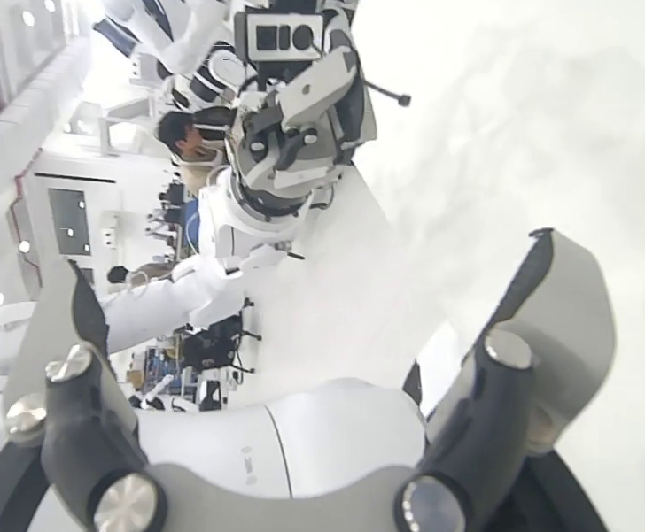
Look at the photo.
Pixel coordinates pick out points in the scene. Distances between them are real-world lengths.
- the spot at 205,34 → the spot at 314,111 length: 145 cm
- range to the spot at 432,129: 38 cm
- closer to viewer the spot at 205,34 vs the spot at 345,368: the spot at 205,34
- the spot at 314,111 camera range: 21 cm
